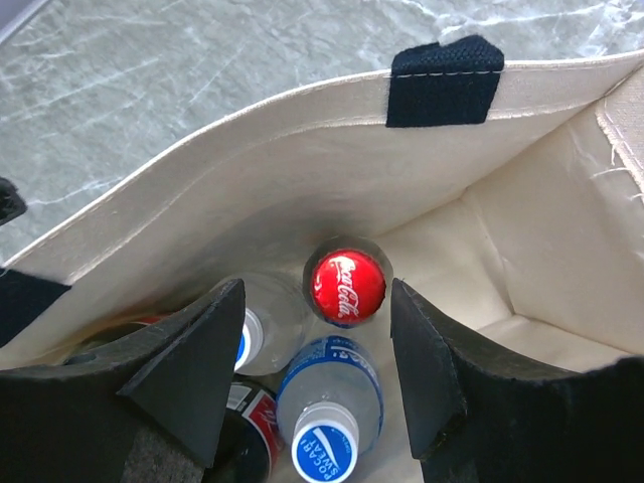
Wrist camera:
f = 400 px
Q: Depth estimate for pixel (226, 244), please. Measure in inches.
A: 10.0 inches
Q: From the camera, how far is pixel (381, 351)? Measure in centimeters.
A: 37.8 centimeters
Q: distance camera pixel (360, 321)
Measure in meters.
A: 0.142 meters
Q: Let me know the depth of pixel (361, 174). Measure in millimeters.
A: 207 millimeters
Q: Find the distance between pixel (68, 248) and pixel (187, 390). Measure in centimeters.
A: 8.7 centimeters
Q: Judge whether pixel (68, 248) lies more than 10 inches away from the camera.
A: no
